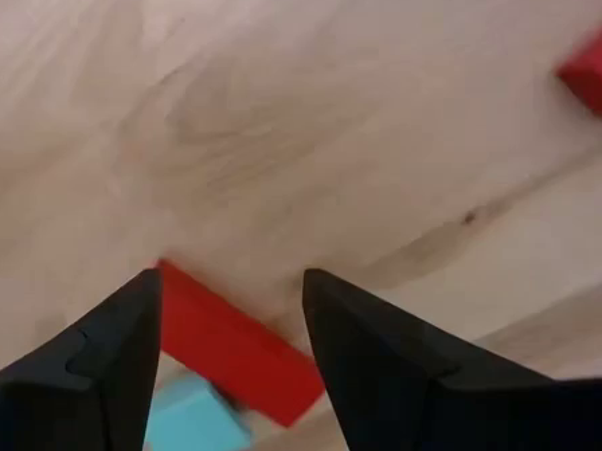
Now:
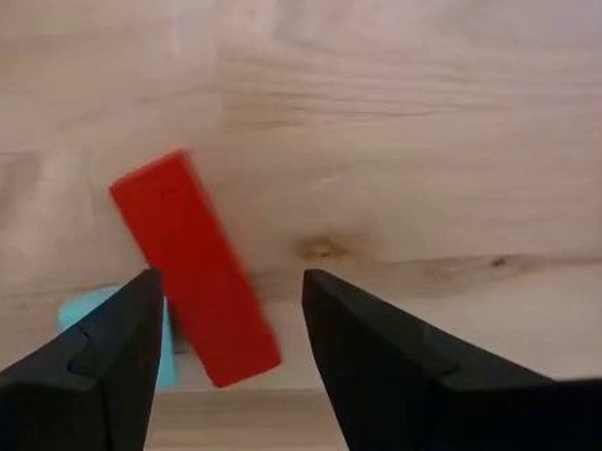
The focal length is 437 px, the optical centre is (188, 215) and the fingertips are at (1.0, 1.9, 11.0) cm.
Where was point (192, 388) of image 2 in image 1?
[270, 434]
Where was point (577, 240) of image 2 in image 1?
[526, 168]
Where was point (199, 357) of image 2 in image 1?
[258, 411]
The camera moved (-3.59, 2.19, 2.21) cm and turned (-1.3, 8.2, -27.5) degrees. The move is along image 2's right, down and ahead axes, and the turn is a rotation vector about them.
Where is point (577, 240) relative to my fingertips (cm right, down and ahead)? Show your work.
Same point in image 1: (526, 168)
Lens distortion: small
Without the rotation = (526, 168) rotated by (1.3, -8.2, 27.5) degrees = (425, 296)
Disparity in x = 425 - 577 = -152 px
Pixels from centre = 425 - 188 = 237 px
Depth = (focal length × move right - pixels from centre × move ahead) / disparity = (437 × (-3.59) - 237 × 2.21) / (-152) = (-1568.83 - 523.77) / (-152) = -2092.6 / (-152) = 13.8 cm
Right of the camera = (x - centre x) × depth / focal length = (577 - 188) × 13.8 / 437 = 12.3 cm
Down from the camera = (y - centre y) × depth / focal length = (240 - 215) × 13.8 / 437 = 0.8 cm
From the fingertips = (right, down, depth) - fingertips = (12.3, 0.8, 13.8) - (1.0, 1.9, 11.0) = (11.3, -1.1, 2.8) cm
If I closed now, would that point be between the fingertips? no
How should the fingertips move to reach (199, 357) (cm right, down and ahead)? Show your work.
Same point in image 1: (258, 411)
Lens distortion: small
Without the rotation = (258, 411) rotated by (1.3, -8.2, 27.5) degrees = (102, 395)
Disparity in x = 102 - 199 = -97 px
Pixels from centre = 102 - 188 = -86 px
Depth = (focal length × move right - pixels from centre × move ahead) / disparity = (437 × (-3.59) - (-86) × 2.21) / (-97) = (-1568.83 - (-190.06)) / (-97) = -1378.77 / (-97) = 14.2 cm
Right of the camera = (x - centre x) × depth / focal length = (199 - 188) × 14.2 / 437 = 0.4 cm
Down from the camera = (y - centre y) × depth / focal length = (357 - 215) × 14.2 / 437 = 4.6 cm
From the fingertips = (right, down, depth) - fingertips = (0.4, 4.6, 14.2) - (1.0, 1.9, 11.0) = (-0.6, 2.7, 3.2) cm
If I closed now, would that point be between the fingertips? no
